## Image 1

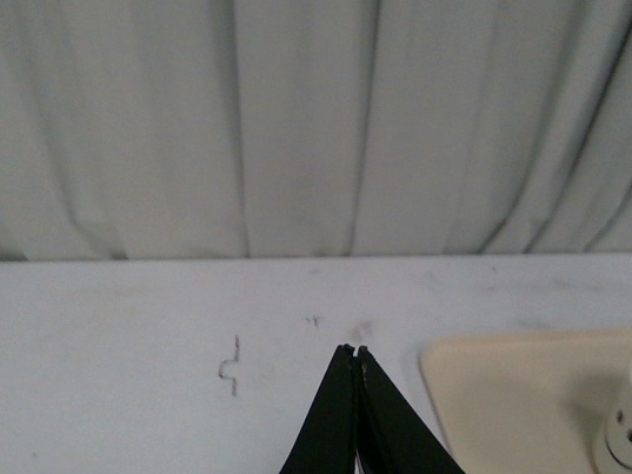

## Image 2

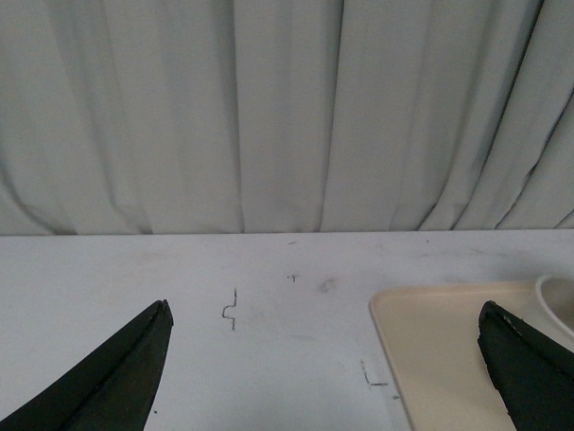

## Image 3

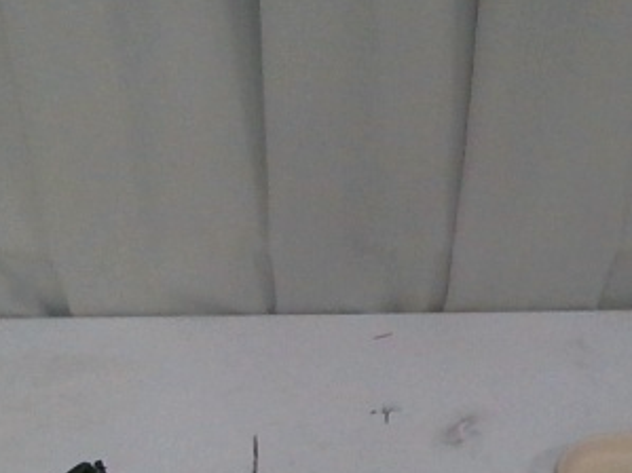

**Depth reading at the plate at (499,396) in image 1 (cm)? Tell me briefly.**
Maybe 39.0 cm.

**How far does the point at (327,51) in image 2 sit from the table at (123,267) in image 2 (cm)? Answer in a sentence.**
I get 38.4 cm.

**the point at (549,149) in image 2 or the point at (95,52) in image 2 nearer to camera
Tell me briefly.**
Going with the point at (95,52) in image 2.

